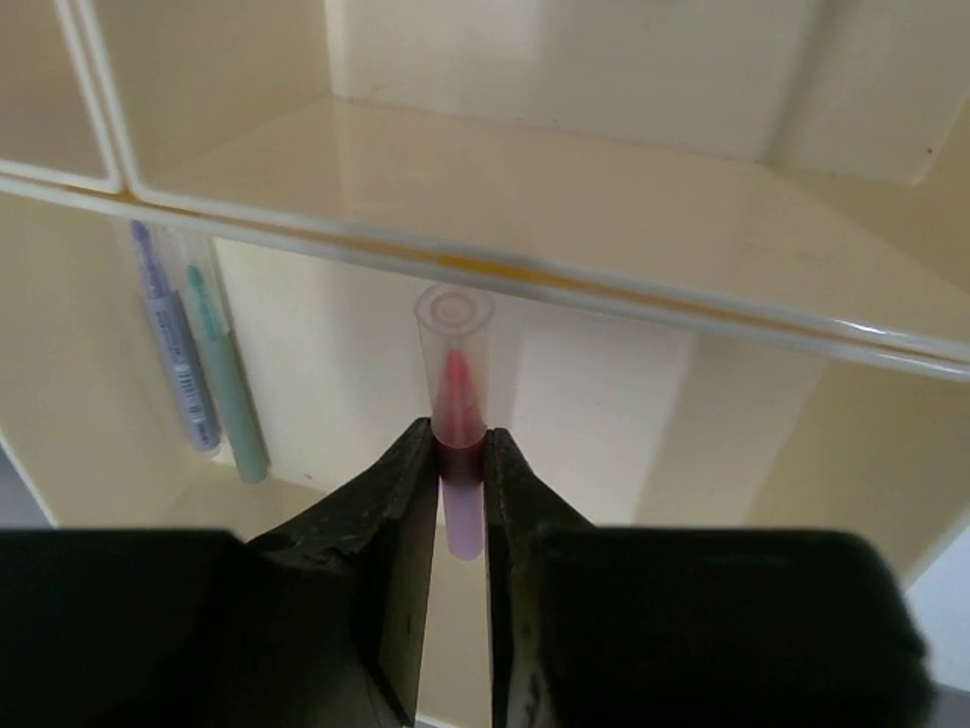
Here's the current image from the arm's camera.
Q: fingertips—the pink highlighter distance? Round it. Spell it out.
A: five centimetres
